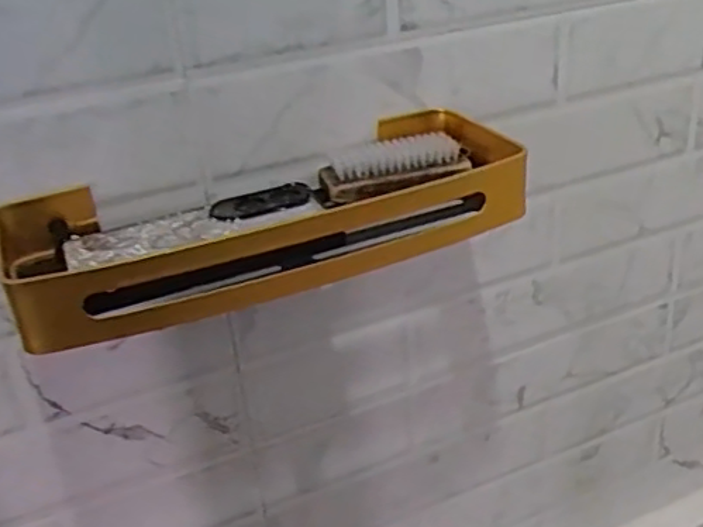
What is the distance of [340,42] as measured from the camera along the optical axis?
1.778ft

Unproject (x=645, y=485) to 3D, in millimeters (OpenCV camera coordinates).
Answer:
(342, 257, 905)

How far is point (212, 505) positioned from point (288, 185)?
0.282 meters

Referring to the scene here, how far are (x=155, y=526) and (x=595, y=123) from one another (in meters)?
0.496

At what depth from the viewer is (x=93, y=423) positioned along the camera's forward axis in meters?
0.575

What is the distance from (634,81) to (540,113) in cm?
9.7

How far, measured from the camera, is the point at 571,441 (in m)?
0.824

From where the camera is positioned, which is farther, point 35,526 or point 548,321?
point 548,321

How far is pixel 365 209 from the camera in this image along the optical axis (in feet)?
1.531

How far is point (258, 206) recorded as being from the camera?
527 mm

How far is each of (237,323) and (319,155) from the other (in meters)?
0.141

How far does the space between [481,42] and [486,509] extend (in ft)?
1.566

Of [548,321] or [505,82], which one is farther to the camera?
[548,321]

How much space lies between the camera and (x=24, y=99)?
1.540 feet

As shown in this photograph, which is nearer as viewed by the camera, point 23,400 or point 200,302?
point 200,302

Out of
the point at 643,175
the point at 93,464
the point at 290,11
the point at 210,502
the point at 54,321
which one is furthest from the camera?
the point at 643,175

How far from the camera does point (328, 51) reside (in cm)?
54.2

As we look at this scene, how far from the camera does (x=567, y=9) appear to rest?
0.612 m

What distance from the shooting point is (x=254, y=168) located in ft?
1.823

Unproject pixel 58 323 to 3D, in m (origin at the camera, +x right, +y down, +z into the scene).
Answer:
(-0.153, 0.031, 0.413)

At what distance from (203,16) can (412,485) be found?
467 millimetres

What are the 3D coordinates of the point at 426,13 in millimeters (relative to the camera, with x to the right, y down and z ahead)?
(53, -179, 560)

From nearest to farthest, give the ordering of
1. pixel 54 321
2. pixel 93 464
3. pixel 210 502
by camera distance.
pixel 54 321 → pixel 93 464 → pixel 210 502
